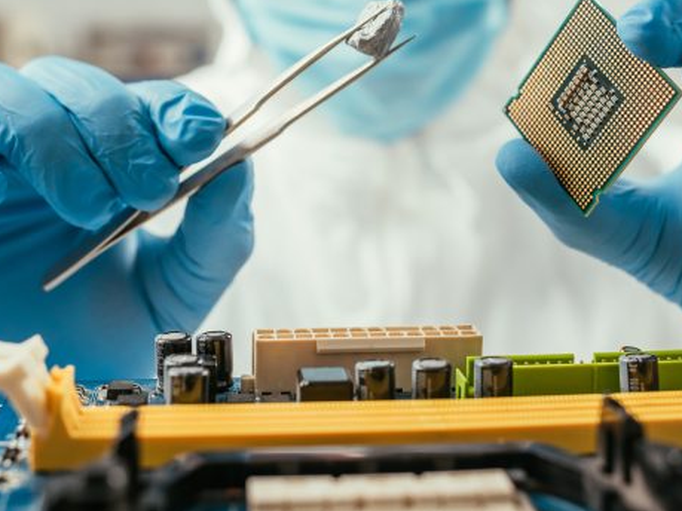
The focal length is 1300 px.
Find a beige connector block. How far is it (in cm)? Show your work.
Pixel: (357, 348)
Edge pixels: (253, 360), (482, 339)
Apparent size = √((482 - 253)² + (360 - 339)²) = 230 px
Actual size ≈ 5.5 cm
Distance = focal length × actual size / apparent size = 1300 × 5.5 / 230 = 31.1 cm
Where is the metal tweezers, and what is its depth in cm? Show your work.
Pixel: (222, 159)
Edge pixels: (43, 287), (412, 37)
Apparent size = √((412 - 43)² + (287 - 37)²) = 446 px
Actual size ≈ 12.2 cm
Distance = focal length × actual size / apparent size = 1300 × 12.2 / 446 = 35.6 cm
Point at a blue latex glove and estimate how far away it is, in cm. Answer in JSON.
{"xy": [28, 213], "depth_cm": 39.1}
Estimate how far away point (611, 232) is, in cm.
38.9
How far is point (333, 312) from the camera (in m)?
0.512
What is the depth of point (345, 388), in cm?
29.7
